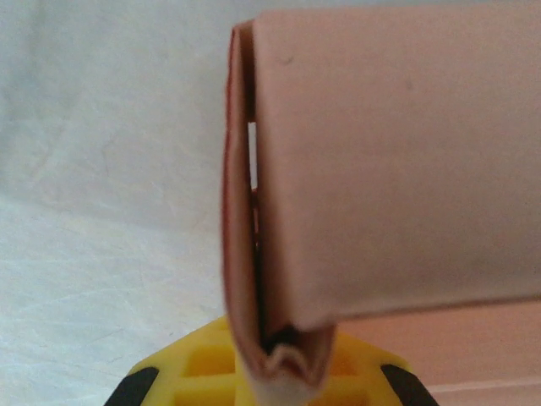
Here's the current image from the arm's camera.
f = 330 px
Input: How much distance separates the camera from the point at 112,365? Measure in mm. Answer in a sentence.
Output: From the viewpoint of this photo, the point at 112,365 is 178 mm away.
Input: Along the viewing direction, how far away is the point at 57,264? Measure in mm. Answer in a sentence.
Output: As far as I can tell, the point at 57,264 is 141 mm from the camera.
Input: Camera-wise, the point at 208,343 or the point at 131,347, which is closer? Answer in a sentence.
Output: Between the point at 208,343 and the point at 131,347, the one more in the foreground is the point at 208,343.
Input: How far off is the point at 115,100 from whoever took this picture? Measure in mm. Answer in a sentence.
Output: The camera's distance to the point at 115,100 comes out to 105 mm.
